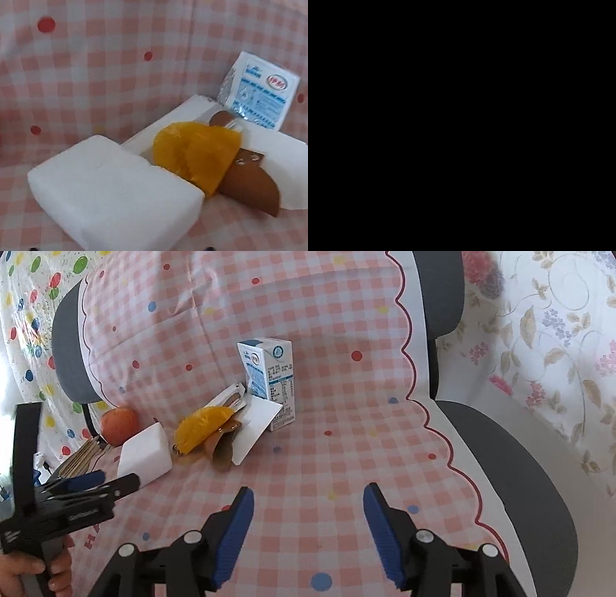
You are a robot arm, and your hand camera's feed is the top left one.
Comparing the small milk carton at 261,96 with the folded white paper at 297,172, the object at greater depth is the small milk carton.
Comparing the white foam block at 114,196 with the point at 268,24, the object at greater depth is the point at 268,24.
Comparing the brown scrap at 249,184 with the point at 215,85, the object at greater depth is the point at 215,85.
